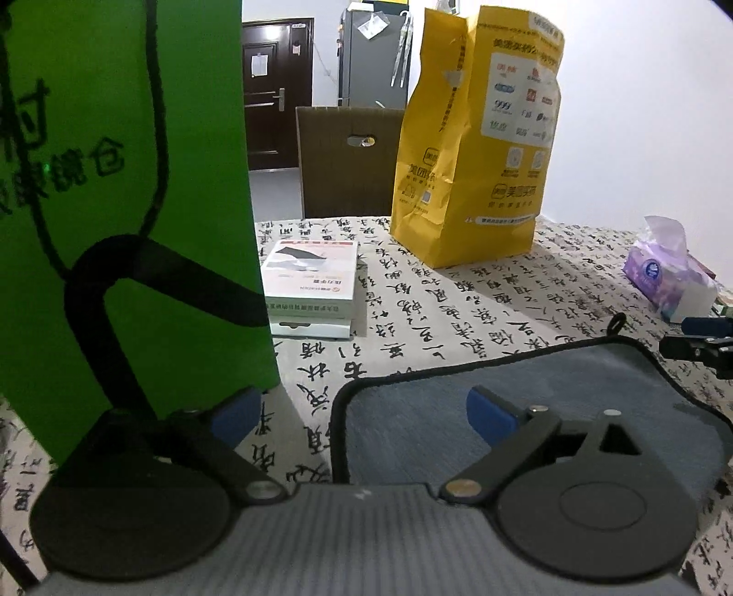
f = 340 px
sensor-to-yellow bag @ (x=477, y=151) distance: 0.308 meters.
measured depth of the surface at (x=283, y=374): 0.242 meters.
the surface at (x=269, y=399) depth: 0.221 meters.
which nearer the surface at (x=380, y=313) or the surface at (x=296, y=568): The surface at (x=296, y=568).
